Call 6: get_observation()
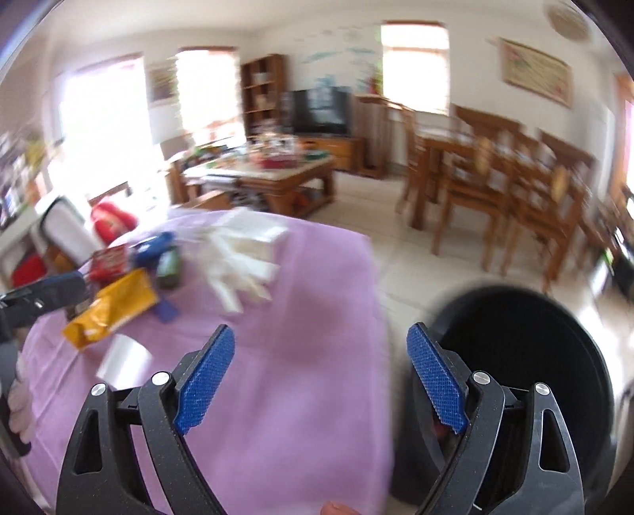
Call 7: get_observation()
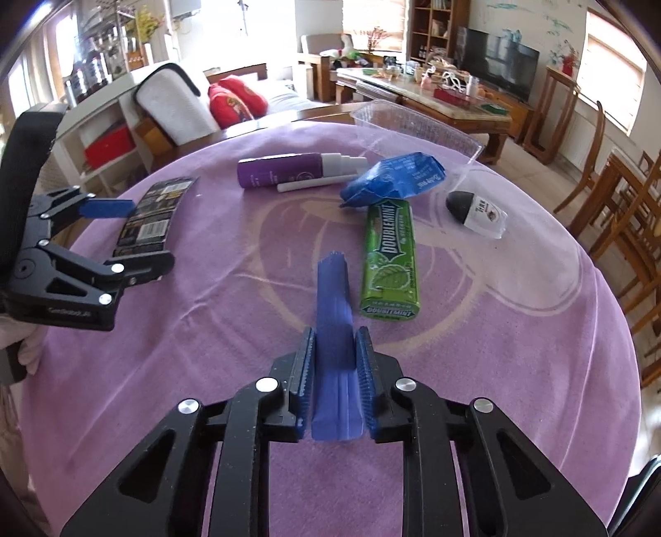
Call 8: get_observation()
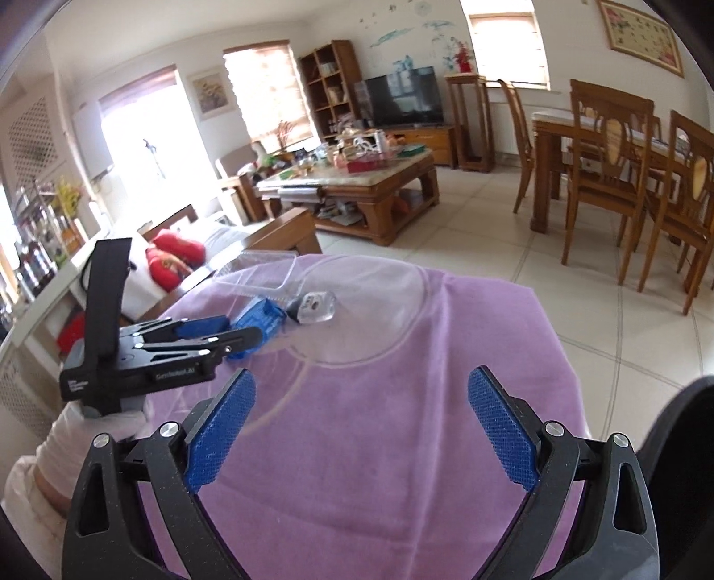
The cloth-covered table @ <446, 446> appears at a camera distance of 0.15 m.
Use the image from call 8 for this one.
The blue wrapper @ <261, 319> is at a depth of 0.26 m.
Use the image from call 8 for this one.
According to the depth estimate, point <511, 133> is 2.39 m from the camera.
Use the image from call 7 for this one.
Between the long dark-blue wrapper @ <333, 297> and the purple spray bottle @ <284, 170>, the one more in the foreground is the long dark-blue wrapper.
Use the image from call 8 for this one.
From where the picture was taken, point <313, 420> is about 0.19 m away.
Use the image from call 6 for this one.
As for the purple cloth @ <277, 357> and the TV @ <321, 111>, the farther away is the TV.
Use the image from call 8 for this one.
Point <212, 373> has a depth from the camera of 0.16 m.
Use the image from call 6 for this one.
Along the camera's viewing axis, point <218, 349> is 0.09 m out.
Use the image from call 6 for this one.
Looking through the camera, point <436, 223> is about 2.01 m away.
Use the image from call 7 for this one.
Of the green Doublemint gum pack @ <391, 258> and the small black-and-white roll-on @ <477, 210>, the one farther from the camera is the small black-and-white roll-on.
